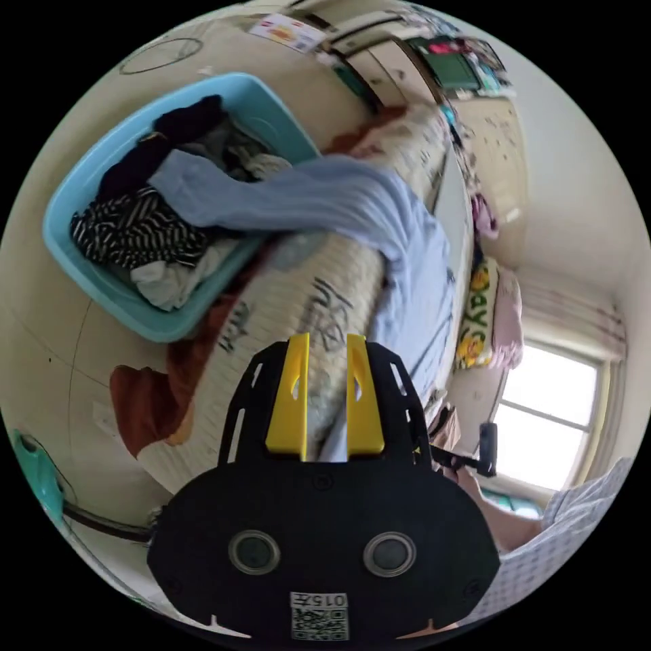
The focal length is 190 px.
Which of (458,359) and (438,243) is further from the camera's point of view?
(458,359)

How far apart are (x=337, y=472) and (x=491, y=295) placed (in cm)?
210.3

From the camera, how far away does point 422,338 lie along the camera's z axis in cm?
49.1

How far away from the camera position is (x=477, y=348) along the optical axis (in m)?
1.363

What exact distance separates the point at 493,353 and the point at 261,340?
194.2 centimetres

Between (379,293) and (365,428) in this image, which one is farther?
(379,293)

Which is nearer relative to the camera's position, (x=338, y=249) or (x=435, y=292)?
(x=338, y=249)

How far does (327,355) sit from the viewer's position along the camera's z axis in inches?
9.57

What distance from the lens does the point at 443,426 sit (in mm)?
1108

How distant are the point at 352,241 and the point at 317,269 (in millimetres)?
74

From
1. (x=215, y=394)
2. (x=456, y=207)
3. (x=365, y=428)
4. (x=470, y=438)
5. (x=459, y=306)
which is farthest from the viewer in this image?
(x=470, y=438)

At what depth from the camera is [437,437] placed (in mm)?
1071

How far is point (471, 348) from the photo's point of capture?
140.7cm

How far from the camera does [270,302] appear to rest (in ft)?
0.749

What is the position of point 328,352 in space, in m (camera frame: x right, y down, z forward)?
(0.002, 0.027, 0.243)

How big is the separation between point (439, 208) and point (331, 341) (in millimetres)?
575

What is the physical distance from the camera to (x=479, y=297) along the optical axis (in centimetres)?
144.9

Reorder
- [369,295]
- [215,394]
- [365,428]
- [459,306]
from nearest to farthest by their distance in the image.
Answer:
[365,428], [215,394], [369,295], [459,306]

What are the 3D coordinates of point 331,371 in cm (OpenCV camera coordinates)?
(0.5, 5.2, 25.0)

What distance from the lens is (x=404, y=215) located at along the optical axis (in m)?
0.309

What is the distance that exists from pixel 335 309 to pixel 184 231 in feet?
1.186

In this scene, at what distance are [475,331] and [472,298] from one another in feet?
1.135

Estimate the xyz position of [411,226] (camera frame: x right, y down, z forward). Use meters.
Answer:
(0.172, -0.214, 0.329)
